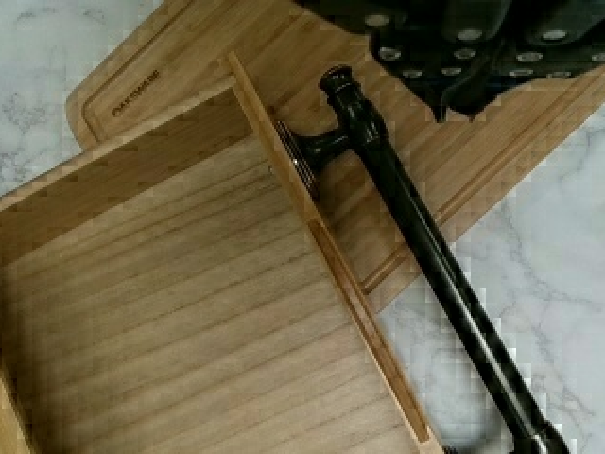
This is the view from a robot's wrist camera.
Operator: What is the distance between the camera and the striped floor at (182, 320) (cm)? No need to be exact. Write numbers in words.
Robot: Forty-three centimetres
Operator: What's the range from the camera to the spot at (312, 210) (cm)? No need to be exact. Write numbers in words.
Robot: Thirty-four centimetres
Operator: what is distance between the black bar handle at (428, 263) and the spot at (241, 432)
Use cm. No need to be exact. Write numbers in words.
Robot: Eighteen centimetres
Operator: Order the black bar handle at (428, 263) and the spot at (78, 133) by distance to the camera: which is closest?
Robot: The black bar handle at (428, 263)
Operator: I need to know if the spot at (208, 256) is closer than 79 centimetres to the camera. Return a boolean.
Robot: True
